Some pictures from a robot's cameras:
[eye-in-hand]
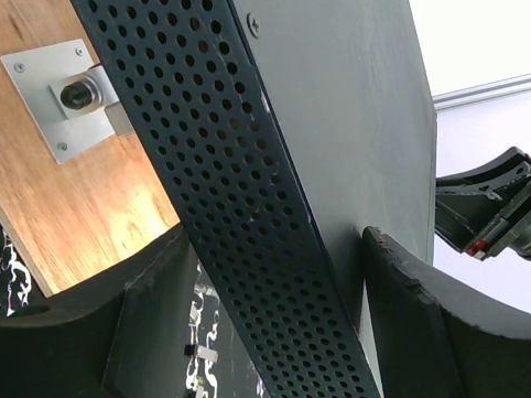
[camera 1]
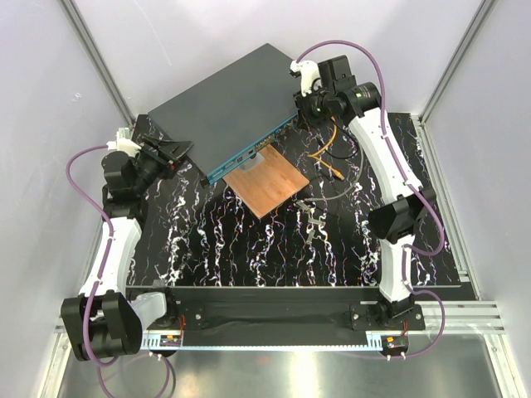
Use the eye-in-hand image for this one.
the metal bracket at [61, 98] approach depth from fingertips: 0.230 metres.
